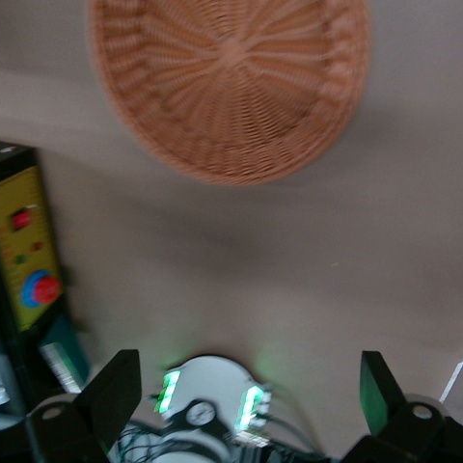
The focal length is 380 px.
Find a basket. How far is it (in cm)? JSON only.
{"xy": [231, 83], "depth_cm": 44.1}
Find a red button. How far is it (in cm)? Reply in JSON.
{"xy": [46, 289], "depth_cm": 56.4}
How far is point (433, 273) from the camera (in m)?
0.560
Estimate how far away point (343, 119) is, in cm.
40.7
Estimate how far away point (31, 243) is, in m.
0.536
